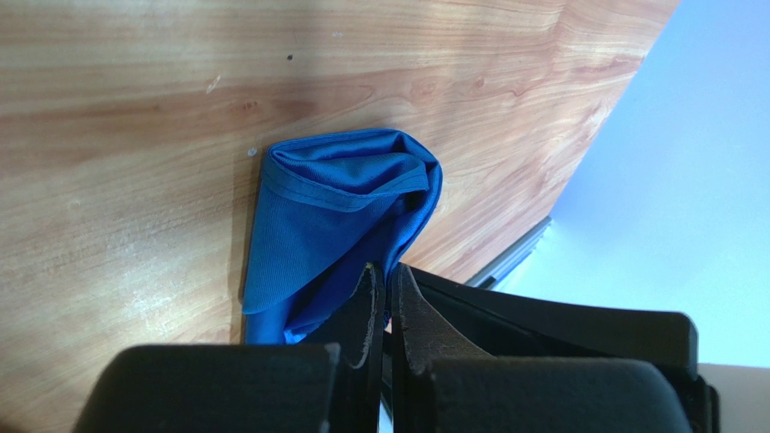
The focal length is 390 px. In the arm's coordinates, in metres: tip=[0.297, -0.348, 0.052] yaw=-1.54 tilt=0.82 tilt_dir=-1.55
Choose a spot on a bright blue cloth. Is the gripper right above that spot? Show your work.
Bright blue cloth: pixel (351, 182)
Spot straight below the gripper: (364, 250)
Gap right in the picture ≈ 0.004 m
Gap up in the picture ≈ 0.029 m
Picture right, in the arm's axes = (cos(yaw), sin(yaw)) = (cos(-1.54), sin(-1.54)) = (0.031, -1.000)
Picture up, in the arm's axes = (-sin(yaw), cos(yaw)) = (1.000, 0.031)
Move = gap right · picture right + gap up · picture up = 0.004 · (0.031, -1.000) + 0.029 · (1.000, 0.031) = (0.029, -0.003) m
New position = tip + move = (0.297, -0.348) + (0.029, -0.003) = (0.326, -0.351) m
Length of the move = √(0.029² + (-0.003)²) = 0.029 m
Lined up (within 0.02 m)? 0.029 ≥ 0.02, so no
